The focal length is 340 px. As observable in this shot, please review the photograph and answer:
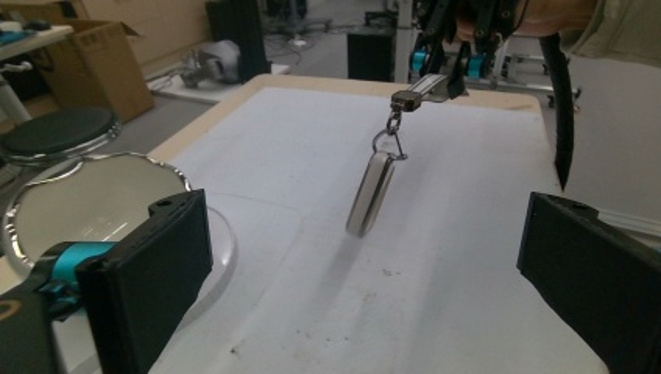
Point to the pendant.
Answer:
[371,194]

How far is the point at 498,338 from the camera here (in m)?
0.262

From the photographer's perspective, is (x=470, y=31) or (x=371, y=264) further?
(x=371, y=264)

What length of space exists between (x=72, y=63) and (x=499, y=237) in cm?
231.1

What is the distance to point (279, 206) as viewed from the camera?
0.397m

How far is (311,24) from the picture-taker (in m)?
3.502

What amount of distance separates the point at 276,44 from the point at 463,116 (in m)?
3.045

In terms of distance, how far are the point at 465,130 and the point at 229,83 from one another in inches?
86.72

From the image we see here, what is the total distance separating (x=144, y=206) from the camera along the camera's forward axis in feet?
1.049

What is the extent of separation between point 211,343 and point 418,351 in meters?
0.163

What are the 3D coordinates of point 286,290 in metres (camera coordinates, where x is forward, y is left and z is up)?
(0.306, 0.040, -0.093)

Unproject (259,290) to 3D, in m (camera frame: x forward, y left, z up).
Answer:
(0.307, 0.065, -0.094)

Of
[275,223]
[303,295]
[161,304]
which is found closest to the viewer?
[161,304]

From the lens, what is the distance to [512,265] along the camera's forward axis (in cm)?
31.5

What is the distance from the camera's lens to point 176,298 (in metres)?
0.073

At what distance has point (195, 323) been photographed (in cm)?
28.4

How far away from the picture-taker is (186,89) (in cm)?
235.6

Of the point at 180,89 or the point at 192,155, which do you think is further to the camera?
the point at 180,89
